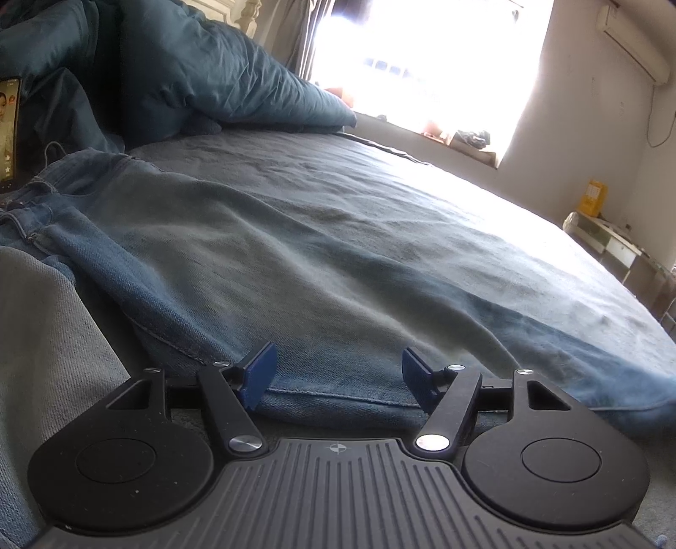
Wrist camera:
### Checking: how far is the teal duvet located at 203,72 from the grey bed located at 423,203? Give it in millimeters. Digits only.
467

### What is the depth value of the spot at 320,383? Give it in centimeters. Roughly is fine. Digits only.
14

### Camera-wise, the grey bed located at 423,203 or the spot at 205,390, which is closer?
spot at 205,390

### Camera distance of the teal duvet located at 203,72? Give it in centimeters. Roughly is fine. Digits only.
42

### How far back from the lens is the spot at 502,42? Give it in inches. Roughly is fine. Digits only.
61

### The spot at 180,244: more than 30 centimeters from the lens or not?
no

